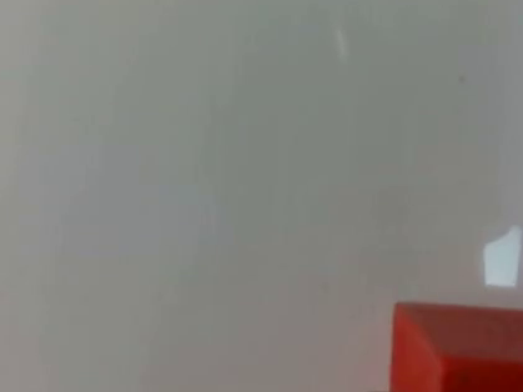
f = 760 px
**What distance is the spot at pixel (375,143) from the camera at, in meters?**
0.146 meters

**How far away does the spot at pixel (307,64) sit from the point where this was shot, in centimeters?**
14.8 centimeters

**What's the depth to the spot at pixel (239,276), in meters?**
0.148 meters

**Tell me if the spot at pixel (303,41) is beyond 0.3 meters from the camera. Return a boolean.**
false

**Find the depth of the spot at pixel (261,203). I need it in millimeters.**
148 millimeters

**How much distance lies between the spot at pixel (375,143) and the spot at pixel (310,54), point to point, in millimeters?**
21 millimeters

